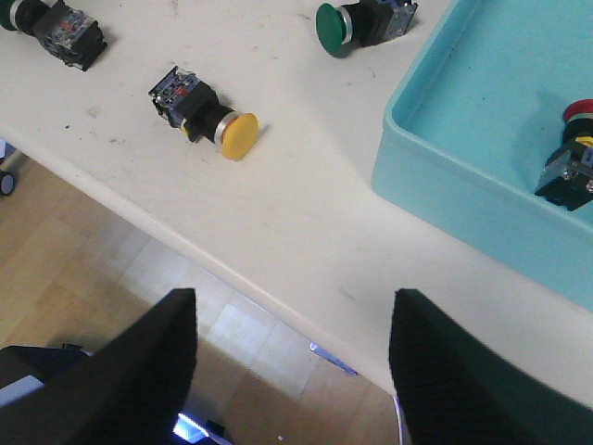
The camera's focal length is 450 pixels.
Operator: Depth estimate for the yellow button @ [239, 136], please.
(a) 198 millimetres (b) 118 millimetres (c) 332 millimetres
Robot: (c) 332 millimetres
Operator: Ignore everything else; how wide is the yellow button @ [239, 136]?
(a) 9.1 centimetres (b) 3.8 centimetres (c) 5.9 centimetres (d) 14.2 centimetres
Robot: (b) 3.8 centimetres
